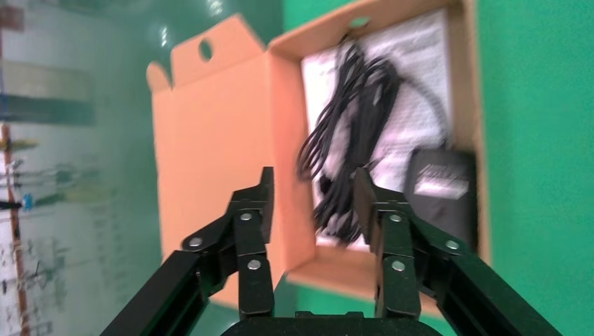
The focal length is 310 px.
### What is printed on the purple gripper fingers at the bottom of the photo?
The gripper fingers are black rather than purple, and no printing is visible on them.

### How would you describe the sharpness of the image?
The image is somewhat blurry, particularly toward the background at the left.

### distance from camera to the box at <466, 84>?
23 cm

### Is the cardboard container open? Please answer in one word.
Yes

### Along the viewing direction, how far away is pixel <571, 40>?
19 cm

